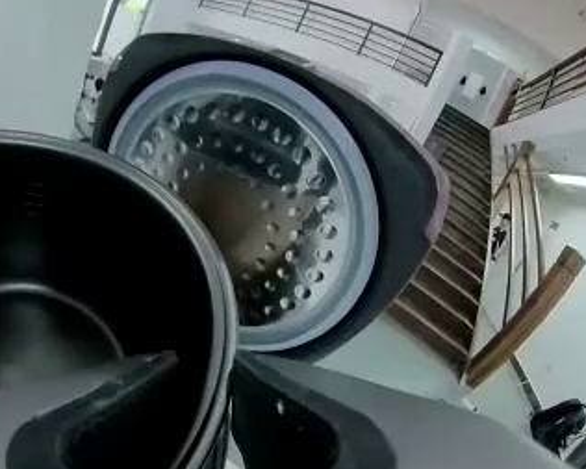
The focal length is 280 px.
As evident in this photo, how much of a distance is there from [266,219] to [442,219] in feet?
0.359

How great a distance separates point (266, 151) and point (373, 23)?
6.169 m

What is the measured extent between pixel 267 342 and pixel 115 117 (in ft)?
0.734

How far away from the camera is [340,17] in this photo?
15.681ft

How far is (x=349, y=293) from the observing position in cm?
19.4

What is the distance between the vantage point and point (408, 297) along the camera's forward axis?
2484 millimetres

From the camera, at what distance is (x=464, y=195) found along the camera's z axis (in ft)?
11.158

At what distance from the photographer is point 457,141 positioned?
13.116 feet

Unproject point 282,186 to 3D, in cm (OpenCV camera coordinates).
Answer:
(-0.6, -3.1, 18.4)

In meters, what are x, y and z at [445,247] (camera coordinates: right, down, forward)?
(1.570, 0.139, 2.887)

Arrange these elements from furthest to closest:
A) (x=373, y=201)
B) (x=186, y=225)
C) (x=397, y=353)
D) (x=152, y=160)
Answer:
(x=397, y=353) → (x=152, y=160) → (x=373, y=201) → (x=186, y=225)

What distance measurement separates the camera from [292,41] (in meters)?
5.104

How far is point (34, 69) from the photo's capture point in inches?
15.49

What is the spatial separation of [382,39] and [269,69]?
19.927ft

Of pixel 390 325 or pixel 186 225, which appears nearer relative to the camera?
pixel 186 225

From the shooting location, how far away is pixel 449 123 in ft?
13.673

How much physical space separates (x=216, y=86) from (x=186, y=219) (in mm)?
94

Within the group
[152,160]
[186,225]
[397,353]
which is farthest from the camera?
[397,353]

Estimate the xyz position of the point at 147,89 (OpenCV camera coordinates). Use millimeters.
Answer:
(-100, -107, 168)

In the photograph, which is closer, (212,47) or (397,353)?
(212,47)

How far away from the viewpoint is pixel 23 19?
307mm

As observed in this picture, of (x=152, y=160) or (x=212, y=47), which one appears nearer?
(x=212, y=47)

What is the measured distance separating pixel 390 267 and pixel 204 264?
0.359ft
